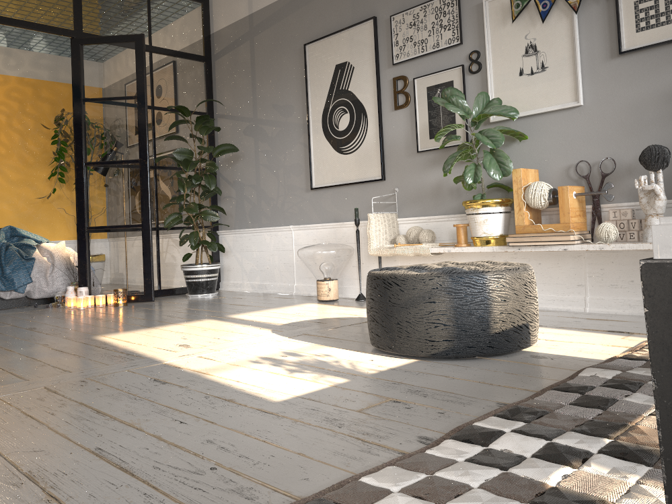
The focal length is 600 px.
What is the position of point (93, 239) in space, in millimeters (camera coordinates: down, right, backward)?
(-111, -2073, -5102)

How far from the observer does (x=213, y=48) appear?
19.6 feet

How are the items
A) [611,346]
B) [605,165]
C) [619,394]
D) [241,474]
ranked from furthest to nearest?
1. [605,165]
2. [611,346]
3. [619,394]
4. [241,474]

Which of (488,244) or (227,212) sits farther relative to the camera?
(227,212)

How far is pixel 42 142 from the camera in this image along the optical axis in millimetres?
7381

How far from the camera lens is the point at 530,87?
3510 mm

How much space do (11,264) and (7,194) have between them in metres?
2.47

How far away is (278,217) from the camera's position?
5.35 meters

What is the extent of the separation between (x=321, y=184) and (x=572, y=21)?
2.28 meters

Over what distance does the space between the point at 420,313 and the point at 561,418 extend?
847 mm

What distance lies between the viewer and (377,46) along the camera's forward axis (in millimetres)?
4357

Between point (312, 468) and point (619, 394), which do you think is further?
point (619, 394)

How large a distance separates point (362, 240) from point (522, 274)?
2.31 meters

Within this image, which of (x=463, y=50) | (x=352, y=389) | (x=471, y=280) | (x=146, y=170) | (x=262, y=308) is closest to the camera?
(x=352, y=389)

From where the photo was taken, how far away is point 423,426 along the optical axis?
1.57 meters

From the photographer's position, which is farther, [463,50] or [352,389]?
[463,50]

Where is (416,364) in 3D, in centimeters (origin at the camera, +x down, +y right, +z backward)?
(42, 31, -229)

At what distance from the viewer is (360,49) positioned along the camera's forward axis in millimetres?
4472

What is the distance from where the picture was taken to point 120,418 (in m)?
1.78

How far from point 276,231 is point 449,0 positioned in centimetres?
247

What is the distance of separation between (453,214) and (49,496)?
3157 mm

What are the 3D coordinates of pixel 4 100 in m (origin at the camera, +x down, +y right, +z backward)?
(-1.82, -4.00, -7.07)

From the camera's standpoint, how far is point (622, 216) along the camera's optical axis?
3.11 meters
